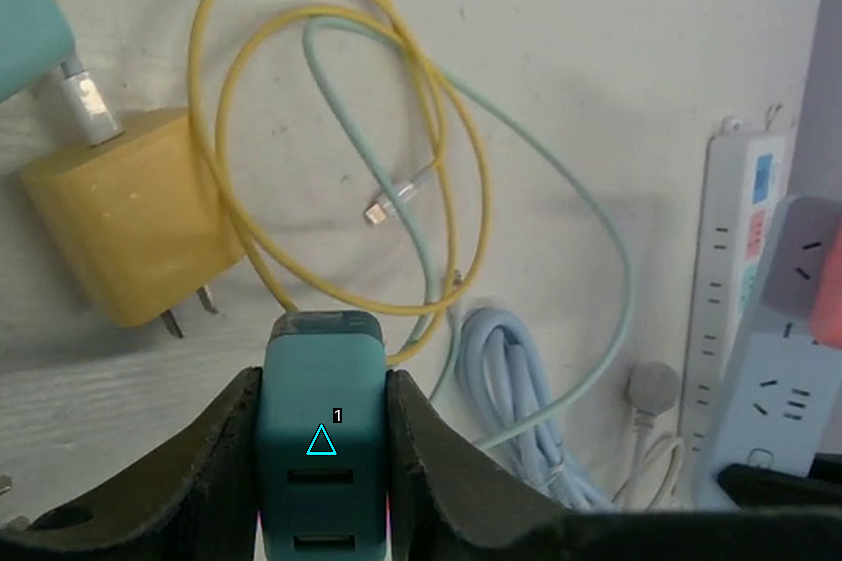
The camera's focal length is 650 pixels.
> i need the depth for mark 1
12.1 cm
